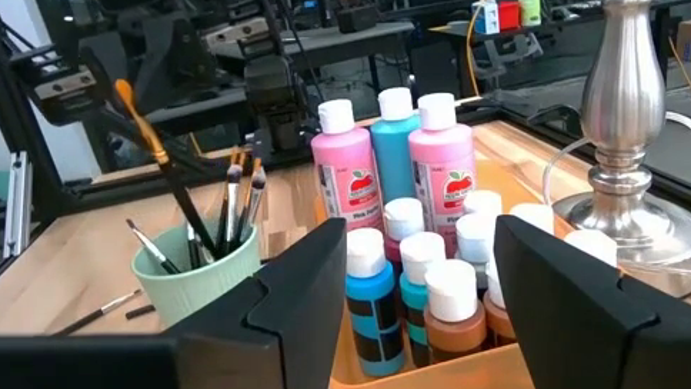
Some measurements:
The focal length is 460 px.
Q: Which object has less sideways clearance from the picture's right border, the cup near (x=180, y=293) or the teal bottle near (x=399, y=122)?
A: the teal bottle
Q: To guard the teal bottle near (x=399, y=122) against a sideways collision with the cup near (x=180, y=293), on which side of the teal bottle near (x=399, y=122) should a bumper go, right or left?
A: left
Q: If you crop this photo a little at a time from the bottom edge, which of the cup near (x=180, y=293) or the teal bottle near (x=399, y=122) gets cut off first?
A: the cup
